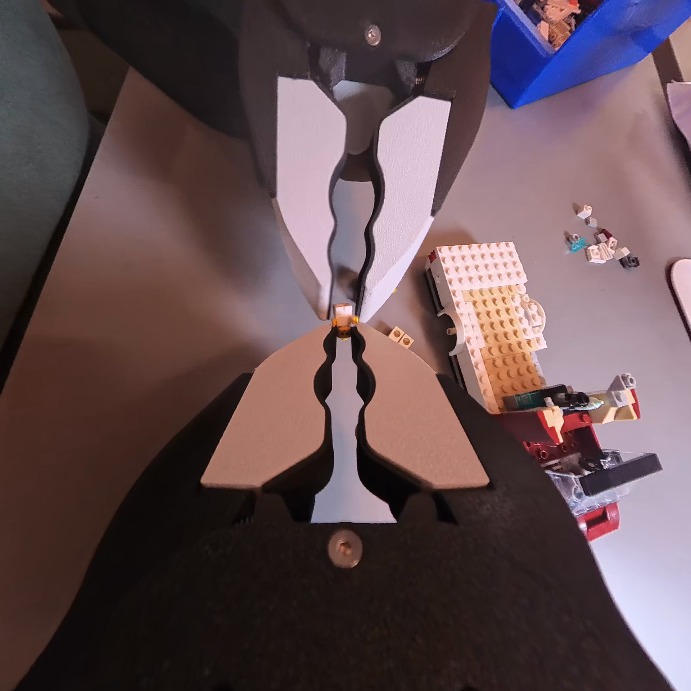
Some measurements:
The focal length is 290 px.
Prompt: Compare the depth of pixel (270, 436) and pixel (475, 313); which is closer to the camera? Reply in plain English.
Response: Pixel (270, 436) is closer.

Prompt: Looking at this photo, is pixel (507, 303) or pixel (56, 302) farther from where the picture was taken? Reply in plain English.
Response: That would be pixel (507, 303).

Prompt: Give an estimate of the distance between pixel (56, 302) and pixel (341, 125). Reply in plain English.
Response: About 17.2 cm apart.

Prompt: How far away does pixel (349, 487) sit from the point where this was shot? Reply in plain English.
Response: It's about 16.5 cm away.

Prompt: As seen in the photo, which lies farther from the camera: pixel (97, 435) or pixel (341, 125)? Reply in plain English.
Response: The more distant is pixel (97, 435).

